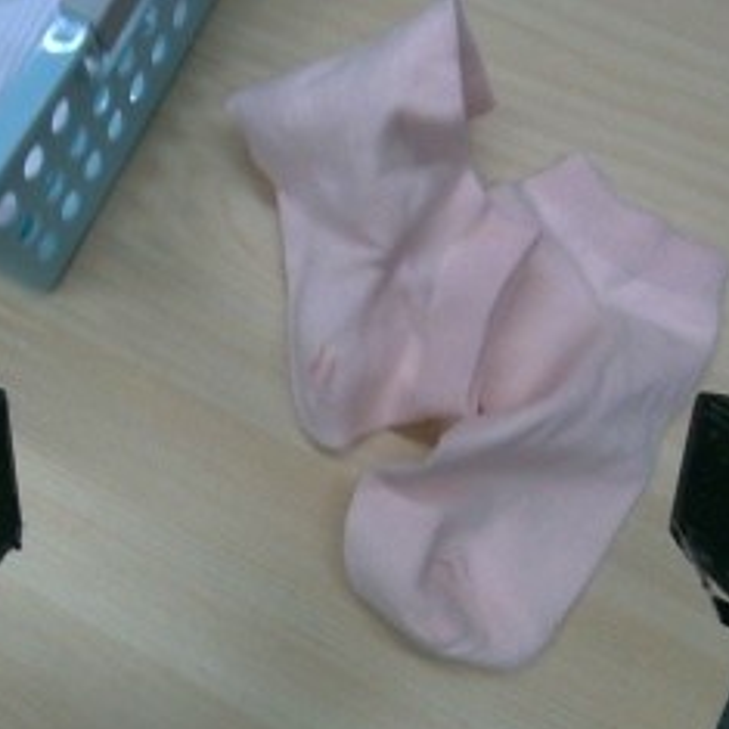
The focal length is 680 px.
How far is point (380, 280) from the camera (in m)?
0.23
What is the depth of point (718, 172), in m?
0.23
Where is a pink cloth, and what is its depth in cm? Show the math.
Position in the image: (504, 311)
Edge pixels: (246, 138), (627, 511)
Span in pixels = sqrt((627 - 246)^2 + (511 - 138)^2) = 533 px
True span ≈ 17.5 cm
Depth = focal length * true span / span in pixels = 680 * 17.5 / 533 = 22.3 cm
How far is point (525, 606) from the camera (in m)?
0.21
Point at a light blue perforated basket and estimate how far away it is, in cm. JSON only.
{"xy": [10, 212], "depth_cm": 18.4}
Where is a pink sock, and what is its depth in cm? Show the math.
Position in the image: (482, 525)
Edge pixels: (430, 650), (630, 213)
Span in pixels = sqrt((630 - 430)^2 + (650 - 213)^2) = 481 px
True span ≈ 15.6 cm
Depth = focal length * true span / span in pixels = 680 * 15.6 / 481 = 22.1 cm
